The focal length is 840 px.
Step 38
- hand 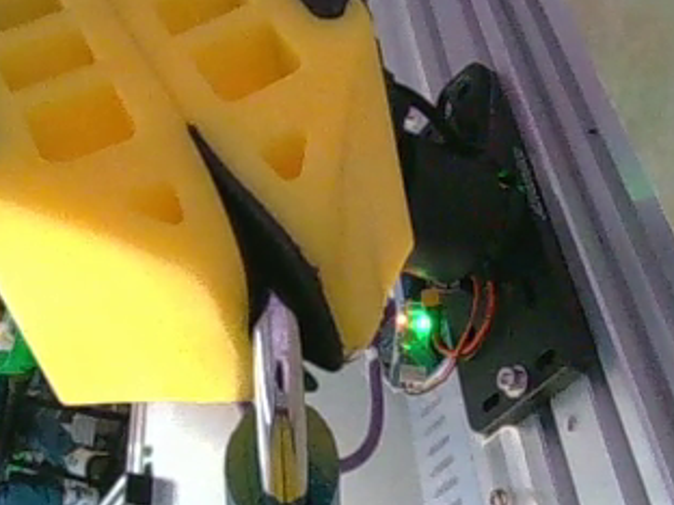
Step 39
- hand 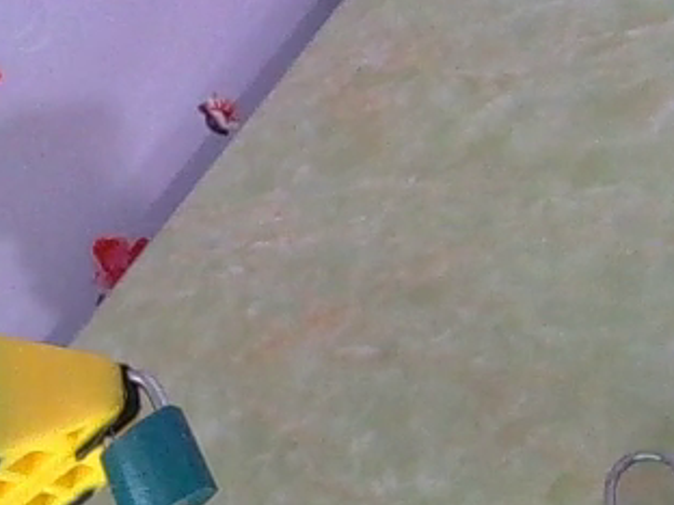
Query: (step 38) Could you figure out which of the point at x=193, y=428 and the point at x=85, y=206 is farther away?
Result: point at x=193, y=428
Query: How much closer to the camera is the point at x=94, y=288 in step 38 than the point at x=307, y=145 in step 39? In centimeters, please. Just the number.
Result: 57.2
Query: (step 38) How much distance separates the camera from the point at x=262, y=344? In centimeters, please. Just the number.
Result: 7.4
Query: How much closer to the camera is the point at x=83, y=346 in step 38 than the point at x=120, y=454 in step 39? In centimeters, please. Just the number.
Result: 11.9
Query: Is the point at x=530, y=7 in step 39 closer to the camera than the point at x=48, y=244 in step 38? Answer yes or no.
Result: No
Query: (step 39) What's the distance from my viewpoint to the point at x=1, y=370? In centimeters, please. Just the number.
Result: 20.8
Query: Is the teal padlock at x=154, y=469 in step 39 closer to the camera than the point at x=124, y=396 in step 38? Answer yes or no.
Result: No
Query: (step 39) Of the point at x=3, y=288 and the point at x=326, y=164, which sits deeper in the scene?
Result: point at x=3, y=288
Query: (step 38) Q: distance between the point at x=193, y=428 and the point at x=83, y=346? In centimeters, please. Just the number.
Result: 65.0
